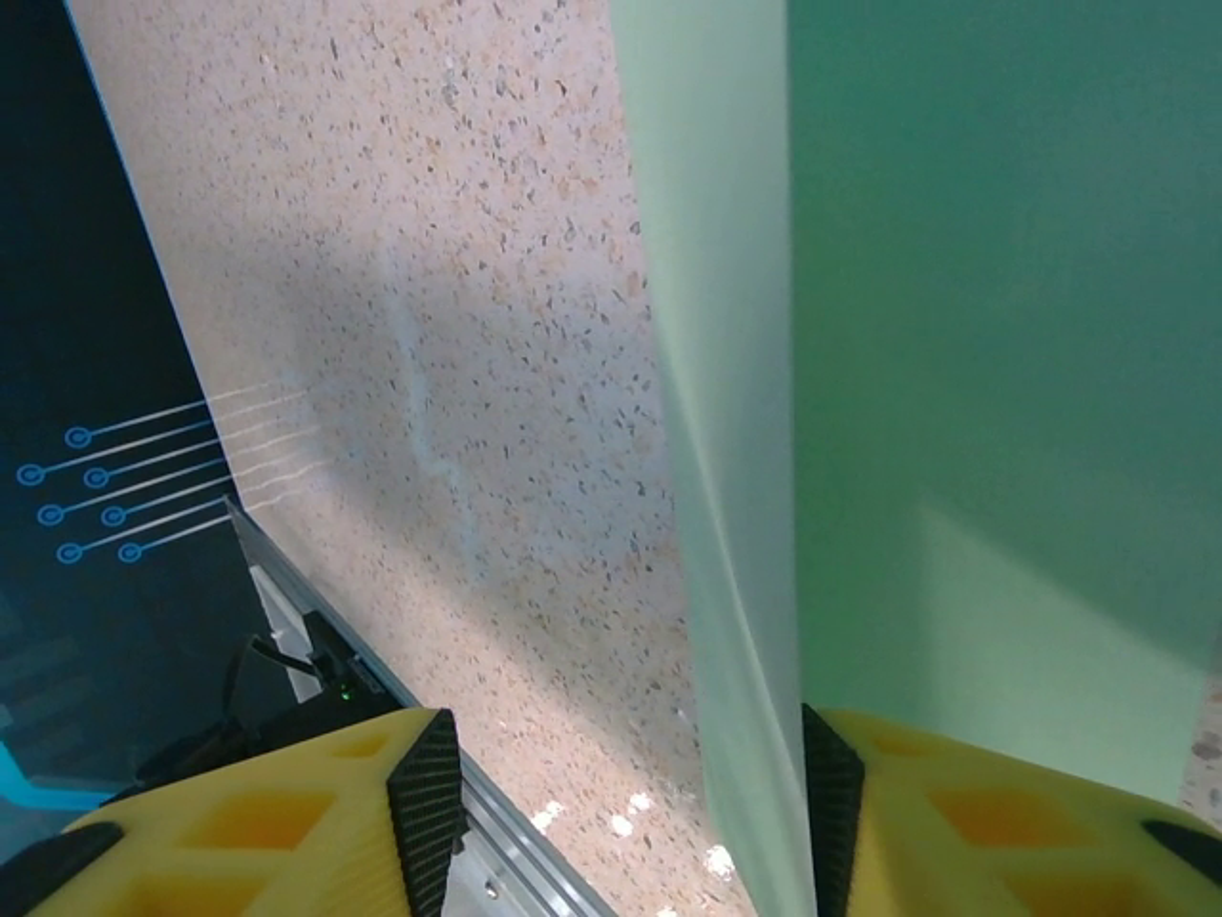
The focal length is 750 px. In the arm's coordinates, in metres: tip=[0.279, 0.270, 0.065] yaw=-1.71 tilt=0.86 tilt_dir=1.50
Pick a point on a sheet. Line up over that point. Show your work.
Sheet: pixel (993, 287)
Going straight down, the gripper lands at: (880, 562)
Offset right in the picture ~ 0.009 m
Offset up in the picture ~ 0.049 m
Picture right, in the arm's axes = (cos(yaw), sin(yaw)) = (cos(-1.71), sin(-1.71)) = (-0.139, -0.990)
Picture up, in the arm's axes = (-sin(yaw), cos(yaw)) = (0.990, -0.139)
Move = offset right * picture right + offset up * picture up = 0.009 * (-0.139, -0.990) + 0.049 * (0.990, -0.139) = (0.047, -0.016) m
Goal = tip + move = (0.279, 0.270) + (0.047, -0.016) = (0.326, 0.254) m
Length of the move = sqrt(0.047**2 + (-0.016)**2) = 0.050 m
Lined up already (within 0.02 m)? 0.050 >= 0.02, so no
